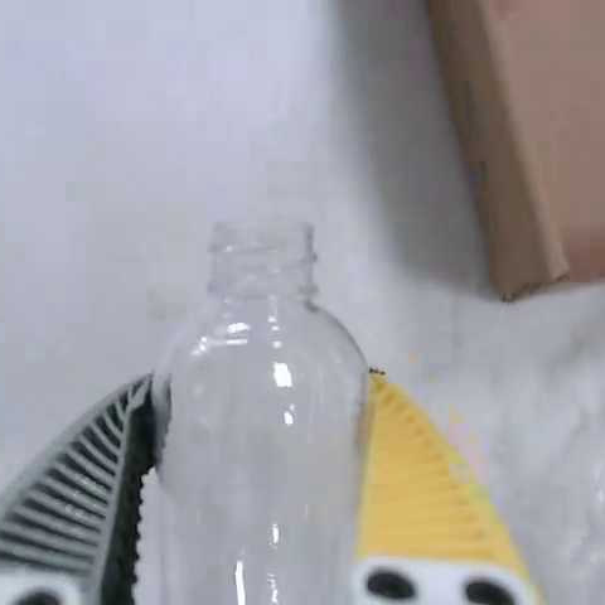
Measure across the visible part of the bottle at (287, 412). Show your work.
Physical size ≈ 4.1 cm
Endpoints: (156, 412), (359, 412)
Size in pixels = 359 − 156 = 203 px
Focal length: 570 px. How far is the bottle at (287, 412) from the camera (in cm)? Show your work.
Distance from the camera = focal length × physical size ÷ size in pixels = 570 × 4.1 ÷ 203 = 11.5 cm
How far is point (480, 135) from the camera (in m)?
0.176
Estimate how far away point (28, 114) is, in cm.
22.9
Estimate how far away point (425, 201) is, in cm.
19.7
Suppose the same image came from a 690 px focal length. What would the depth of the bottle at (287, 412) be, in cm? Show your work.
Distance from the camera = focal length × physical size ÷ size in pixels = 690 × 4.1 ÷ 203 = 13.9 cm
